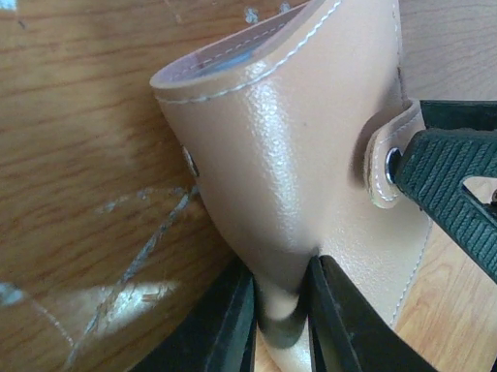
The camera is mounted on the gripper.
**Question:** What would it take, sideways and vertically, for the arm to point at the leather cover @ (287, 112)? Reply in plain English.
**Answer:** 0.1 centimeters to the right and 4.6 centimeters up, then it's aligned.

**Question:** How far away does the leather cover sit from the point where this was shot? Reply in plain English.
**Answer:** It's 7.3 centimeters away.

